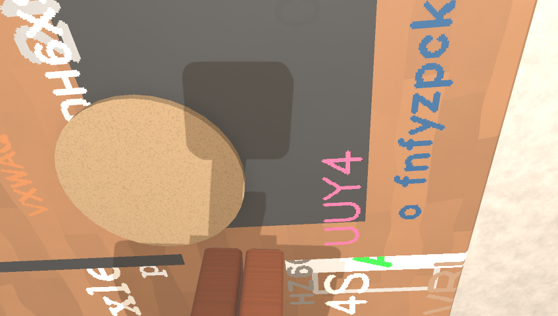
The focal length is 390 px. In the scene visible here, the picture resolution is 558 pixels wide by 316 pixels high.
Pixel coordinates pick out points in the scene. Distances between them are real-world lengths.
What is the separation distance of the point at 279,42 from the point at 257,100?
29 mm

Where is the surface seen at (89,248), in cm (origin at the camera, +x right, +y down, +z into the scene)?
(-11.7, 5.6, 24.2)

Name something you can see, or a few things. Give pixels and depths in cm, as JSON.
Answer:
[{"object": "coaster", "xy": [150, 170], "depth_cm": 20.0}]

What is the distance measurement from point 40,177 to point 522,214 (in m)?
1.511

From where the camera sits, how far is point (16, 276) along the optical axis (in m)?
0.259

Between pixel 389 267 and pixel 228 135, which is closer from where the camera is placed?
pixel 228 135

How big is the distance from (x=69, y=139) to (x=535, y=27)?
1.139 m

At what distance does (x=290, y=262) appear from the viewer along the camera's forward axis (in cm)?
24.5

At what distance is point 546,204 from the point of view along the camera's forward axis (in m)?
1.326

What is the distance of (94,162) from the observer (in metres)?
0.198

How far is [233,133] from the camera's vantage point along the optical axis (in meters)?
0.191

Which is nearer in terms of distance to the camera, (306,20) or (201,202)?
(306,20)

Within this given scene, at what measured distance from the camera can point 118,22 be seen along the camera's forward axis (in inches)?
6.35

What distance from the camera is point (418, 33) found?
16.1 cm

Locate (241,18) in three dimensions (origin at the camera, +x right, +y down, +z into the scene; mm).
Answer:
(-15, -57, 159)

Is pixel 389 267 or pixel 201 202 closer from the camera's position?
pixel 201 202

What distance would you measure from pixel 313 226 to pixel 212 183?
65mm

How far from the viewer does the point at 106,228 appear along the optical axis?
22.5cm
